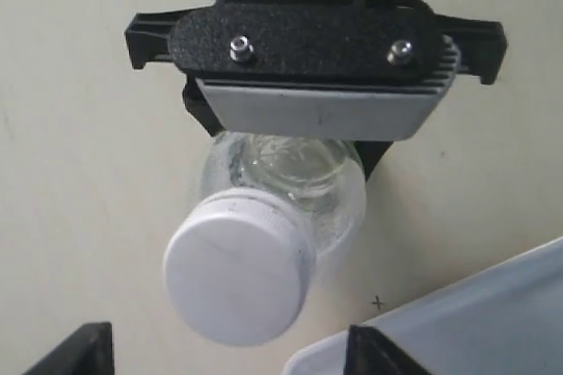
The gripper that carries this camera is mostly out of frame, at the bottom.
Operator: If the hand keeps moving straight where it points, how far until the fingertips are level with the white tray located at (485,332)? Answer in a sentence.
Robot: To be level with the white tray located at (485,332), the gripper must still advance 17.8 centimetres.
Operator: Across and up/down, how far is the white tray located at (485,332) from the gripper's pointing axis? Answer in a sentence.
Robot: Aligning the claw with the white tray located at (485,332) in the gripper frame takes 15.9 centimetres to the right and 10.4 centimetres down.
